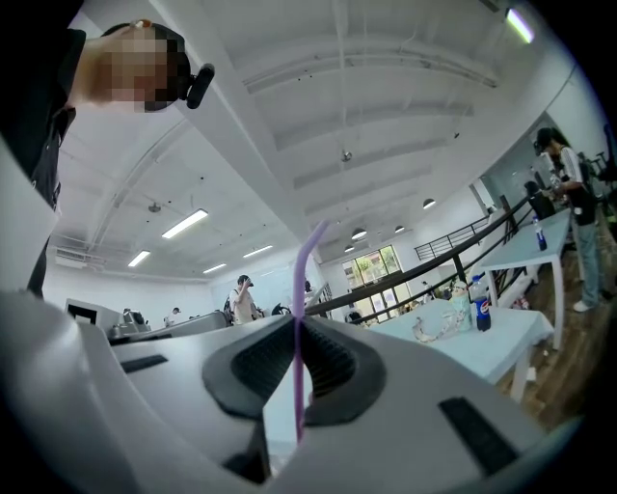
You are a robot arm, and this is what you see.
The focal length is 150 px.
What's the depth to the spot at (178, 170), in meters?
1.696 m
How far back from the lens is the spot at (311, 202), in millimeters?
3949 mm
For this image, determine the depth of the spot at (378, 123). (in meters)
2.028 m
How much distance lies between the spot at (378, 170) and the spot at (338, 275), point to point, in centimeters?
436.5 cm
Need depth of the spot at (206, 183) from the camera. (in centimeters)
221.0 cm
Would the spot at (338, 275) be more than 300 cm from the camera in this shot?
yes
